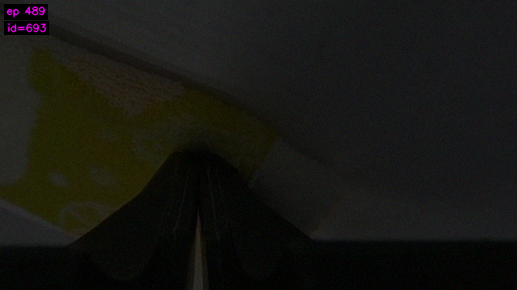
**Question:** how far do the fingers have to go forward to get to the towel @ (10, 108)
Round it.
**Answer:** about 0.02 metres

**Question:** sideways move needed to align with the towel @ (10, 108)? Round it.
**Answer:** 0.06 metres to the left

